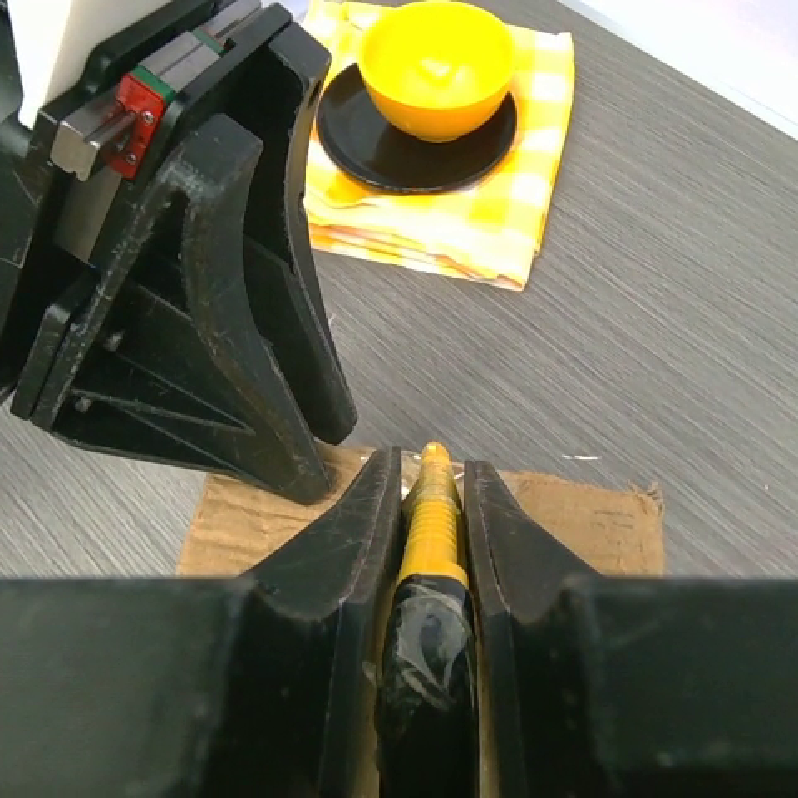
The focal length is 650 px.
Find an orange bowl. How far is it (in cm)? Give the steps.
Position in the image: (439, 67)
Edges: (359, 71), (512, 71)
Apparent span = 512 - 359 = 153 px
True span ~ 10.4 cm
Depth = focal length * true span / apparent span = 650 * 10.4 / 153 = 44.2 cm
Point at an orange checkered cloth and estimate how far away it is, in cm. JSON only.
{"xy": [526, 183], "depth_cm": 46.4}
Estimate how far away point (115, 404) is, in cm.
16.3
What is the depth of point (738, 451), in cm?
39.9
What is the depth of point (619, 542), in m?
0.198
